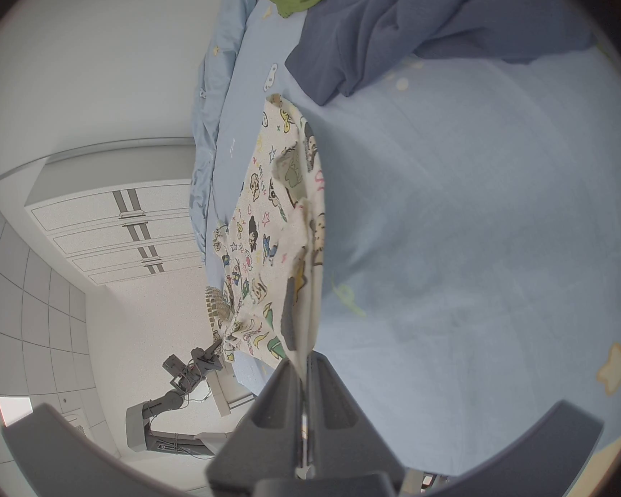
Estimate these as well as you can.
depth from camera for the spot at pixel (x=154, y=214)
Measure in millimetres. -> 1303
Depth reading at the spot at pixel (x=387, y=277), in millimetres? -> 138
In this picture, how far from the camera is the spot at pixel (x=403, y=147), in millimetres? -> 115
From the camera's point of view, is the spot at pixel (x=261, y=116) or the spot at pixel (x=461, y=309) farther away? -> spot at pixel (x=261, y=116)
